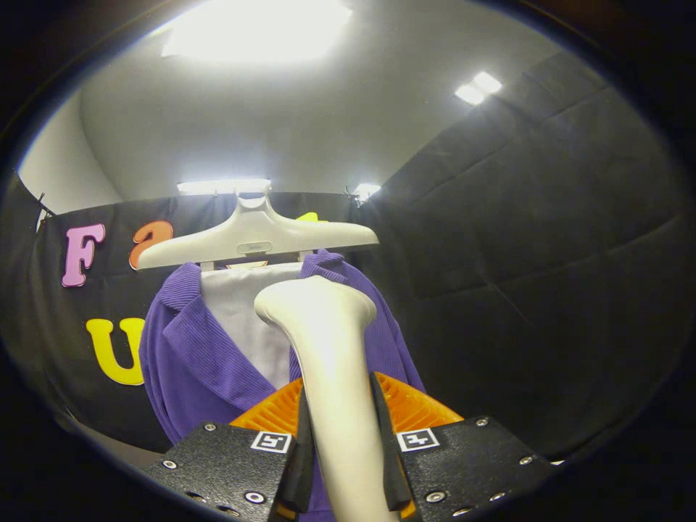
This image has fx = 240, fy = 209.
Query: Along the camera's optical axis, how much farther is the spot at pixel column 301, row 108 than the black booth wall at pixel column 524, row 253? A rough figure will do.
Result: 113 cm
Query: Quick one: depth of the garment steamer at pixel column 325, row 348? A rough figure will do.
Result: 12 cm
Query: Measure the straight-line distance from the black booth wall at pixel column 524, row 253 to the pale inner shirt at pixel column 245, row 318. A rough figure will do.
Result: 57 cm
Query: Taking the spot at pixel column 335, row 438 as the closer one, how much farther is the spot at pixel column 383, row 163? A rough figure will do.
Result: 244 cm
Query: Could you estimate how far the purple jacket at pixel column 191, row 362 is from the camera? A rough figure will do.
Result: 16 cm
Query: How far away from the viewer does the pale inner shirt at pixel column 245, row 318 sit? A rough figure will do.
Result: 23 cm
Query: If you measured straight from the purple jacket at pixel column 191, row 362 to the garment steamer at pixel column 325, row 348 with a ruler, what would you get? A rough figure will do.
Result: 14 cm
